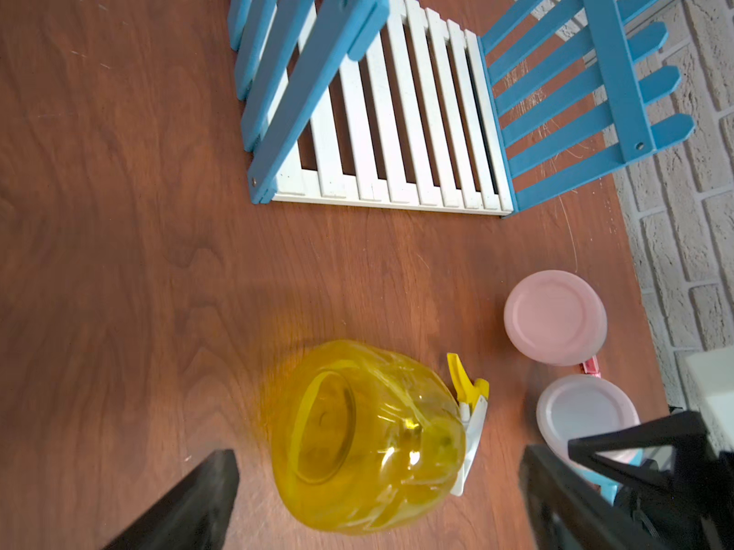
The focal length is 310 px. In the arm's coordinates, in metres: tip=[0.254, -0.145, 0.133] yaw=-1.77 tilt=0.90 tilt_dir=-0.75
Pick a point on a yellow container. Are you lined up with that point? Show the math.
Yellow container: at (380, 480)
Spot straight below the gripper: (273, 415)
Offset right in the image ~ 0.030 m
Offset up in the image ~ -0.021 m
Image right, in the arm's axes = (cos(yaw), sin(yaw)) = (cos(-1.77), sin(-1.77)) = (-0.198, -0.980)
Image up, in the arm's axes = (-sin(yaw), cos(yaw)) = (0.980, -0.198)
Move = offset right * image right + offset up * image up = 0.030 * (-0.198, -0.980) + (-0.021) * (0.980, -0.198) = (-0.027, -0.025) m
Target = tip + move = (0.254, -0.145) + (-0.027, -0.025) = (0.227, -0.170) m
Length of the move = sqrt((-0.027)**2 + (-0.025)**2) = 0.037 m
Lined up (within 0.02 m)? 0.037 >= 0.02, so no
